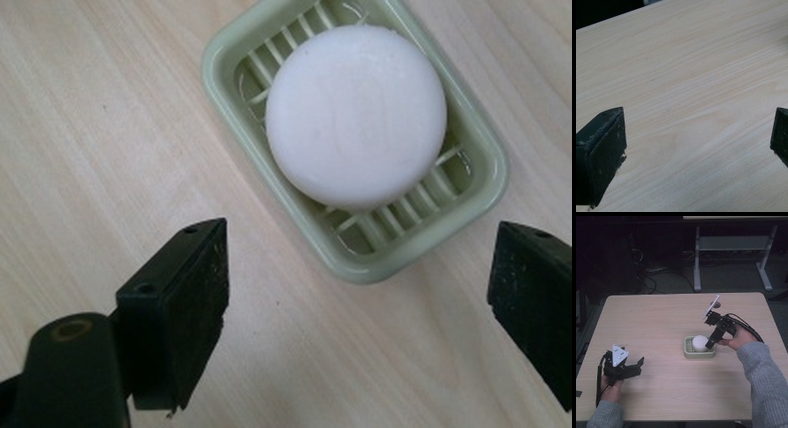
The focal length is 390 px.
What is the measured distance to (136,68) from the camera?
20.3cm

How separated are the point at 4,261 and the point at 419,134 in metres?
0.220

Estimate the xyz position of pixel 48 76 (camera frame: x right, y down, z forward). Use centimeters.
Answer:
(-12.2, -7.2, 21.2)

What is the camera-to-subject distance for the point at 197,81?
0.198 meters

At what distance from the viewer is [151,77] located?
0.202 meters

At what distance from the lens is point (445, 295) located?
0.590 feet

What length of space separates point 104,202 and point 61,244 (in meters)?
0.033

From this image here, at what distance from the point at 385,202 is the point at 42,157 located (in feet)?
0.593

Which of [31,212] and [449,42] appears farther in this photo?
[31,212]

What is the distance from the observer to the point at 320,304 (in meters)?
0.190

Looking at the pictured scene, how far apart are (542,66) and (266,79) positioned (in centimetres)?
12.7

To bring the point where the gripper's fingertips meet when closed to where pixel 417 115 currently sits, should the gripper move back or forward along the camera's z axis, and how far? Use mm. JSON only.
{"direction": "forward", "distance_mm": 18}

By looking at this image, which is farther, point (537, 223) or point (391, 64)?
point (537, 223)

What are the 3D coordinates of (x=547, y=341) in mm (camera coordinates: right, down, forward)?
(53, 26, 73)

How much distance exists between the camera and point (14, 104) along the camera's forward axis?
0.215 metres

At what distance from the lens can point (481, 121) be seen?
0.143 meters

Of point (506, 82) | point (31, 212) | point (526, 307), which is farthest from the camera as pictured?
point (31, 212)

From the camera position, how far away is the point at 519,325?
0.083 metres

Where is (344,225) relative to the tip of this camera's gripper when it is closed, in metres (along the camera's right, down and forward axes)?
(0.007, -0.001, 0.059)

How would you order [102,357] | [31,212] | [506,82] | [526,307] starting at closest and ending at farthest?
[102,357]
[526,307]
[506,82]
[31,212]

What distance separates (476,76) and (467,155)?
4.6cm

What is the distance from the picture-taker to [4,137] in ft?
0.711

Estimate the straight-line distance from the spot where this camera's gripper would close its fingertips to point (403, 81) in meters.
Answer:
0.059

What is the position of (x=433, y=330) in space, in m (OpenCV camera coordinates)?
(0.071, 0.057, 0.181)

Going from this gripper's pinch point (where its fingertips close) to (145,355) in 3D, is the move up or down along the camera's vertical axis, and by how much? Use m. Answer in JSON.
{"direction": "down", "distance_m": 0.018}

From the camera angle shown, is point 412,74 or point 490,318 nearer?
point 412,74

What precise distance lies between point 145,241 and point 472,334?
16.8 centimetres
